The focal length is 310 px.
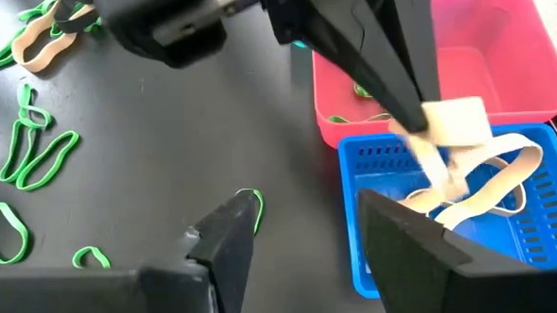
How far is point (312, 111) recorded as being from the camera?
1.035ft

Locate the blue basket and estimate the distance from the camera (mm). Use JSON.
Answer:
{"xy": [538, 229], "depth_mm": 229}

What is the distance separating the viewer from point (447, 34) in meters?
0.308

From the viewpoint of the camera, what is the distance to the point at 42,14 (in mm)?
421

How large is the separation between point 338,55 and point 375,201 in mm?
65

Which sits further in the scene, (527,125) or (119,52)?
(119,52)

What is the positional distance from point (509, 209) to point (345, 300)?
0.151 m

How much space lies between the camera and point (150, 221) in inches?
11.32

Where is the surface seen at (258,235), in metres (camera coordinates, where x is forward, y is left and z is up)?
(0.273, 0.018, -0.069)

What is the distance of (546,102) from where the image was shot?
241 millimetres

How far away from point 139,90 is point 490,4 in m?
0.364

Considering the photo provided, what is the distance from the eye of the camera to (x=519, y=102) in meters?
0.268

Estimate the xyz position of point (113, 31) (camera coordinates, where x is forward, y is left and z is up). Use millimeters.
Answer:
(110, 60, 45)

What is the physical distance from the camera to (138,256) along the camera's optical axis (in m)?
0.275

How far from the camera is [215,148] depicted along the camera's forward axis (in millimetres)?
310

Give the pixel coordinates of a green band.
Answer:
(364, 90)

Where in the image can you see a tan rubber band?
(500,162)

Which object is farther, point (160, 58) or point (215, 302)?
point (160, 58)

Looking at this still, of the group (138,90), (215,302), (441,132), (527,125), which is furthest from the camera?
(138,90)
